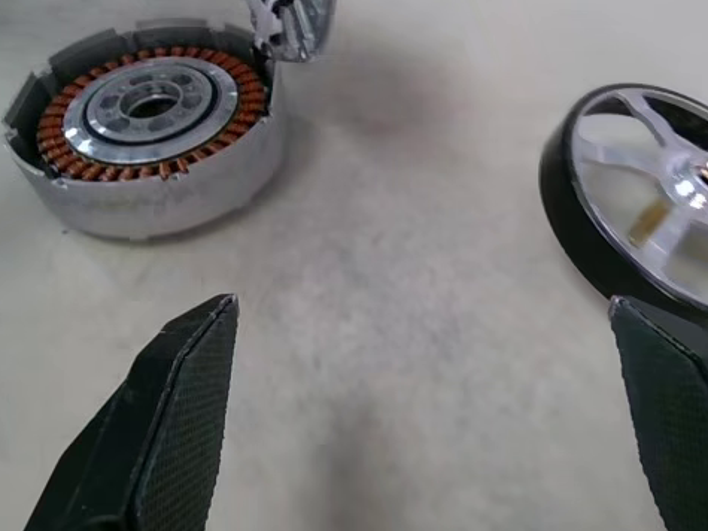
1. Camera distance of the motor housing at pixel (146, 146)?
Approximately 15.8 cm.
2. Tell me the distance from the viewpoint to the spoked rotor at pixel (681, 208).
13.8 cm, roughly.
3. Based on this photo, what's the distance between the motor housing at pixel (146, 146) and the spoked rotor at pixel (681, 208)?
Around 13.6 cm, point to point.
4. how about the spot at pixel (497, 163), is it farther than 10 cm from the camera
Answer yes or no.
Yes
